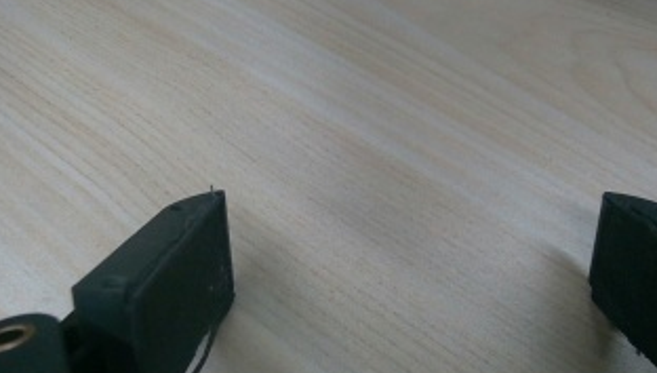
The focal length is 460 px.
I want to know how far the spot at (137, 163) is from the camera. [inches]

4.8 inches

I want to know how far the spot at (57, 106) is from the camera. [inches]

5.3 inches

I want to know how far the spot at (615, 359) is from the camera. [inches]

3.5 inches

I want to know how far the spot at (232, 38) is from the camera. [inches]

5.6 inches

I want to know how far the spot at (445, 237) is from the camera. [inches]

4.2 inches

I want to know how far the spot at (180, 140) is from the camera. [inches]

4.9 inches

